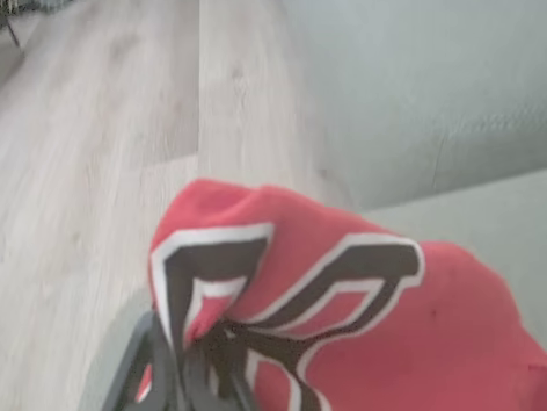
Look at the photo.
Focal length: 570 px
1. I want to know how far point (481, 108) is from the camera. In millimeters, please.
~522 mm.
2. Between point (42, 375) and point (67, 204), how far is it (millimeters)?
~465 mm.
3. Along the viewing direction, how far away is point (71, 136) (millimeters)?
~1455 mm.
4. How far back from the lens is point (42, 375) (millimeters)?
~834 mm.
